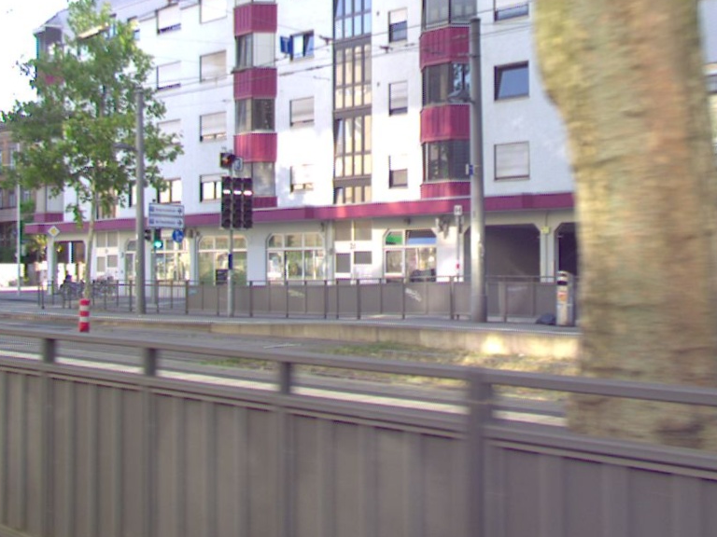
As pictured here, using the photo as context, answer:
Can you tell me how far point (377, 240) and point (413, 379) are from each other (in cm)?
2320

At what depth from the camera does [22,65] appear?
28.8 metres

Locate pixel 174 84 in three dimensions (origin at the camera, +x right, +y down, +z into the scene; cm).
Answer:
(-896, -874, 4541)

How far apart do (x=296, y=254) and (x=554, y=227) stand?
41.3 feet

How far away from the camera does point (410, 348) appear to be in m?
16.9

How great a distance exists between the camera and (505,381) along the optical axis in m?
13.0

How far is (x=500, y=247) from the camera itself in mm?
35744

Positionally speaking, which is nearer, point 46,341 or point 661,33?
point 661,33

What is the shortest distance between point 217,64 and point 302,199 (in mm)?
8526

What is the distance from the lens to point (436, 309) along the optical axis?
2104 cm

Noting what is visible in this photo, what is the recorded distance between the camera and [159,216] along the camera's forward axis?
40.2m

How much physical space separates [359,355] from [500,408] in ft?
22.3

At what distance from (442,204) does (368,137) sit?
7592 mm

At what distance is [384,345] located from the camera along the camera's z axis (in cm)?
1733

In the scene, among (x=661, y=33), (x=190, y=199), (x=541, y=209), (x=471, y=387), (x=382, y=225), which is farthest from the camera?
(x=190, y=199)

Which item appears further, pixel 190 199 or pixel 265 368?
pixel 190 199

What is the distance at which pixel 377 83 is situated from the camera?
36.5 metres

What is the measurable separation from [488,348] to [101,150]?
16.7 meters

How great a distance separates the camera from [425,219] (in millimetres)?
33318

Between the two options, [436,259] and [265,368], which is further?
[436,259]

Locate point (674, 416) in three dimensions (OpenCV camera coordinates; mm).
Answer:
(3314, 1506, 9715)

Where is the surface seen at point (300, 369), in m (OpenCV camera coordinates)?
(-0.91, 1.53, 14.64)

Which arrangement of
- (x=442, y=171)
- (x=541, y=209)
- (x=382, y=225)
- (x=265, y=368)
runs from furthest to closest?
(x=382, y=225) → (x=442, y=171) → (x=541, y=209) → (x=265, y=368)
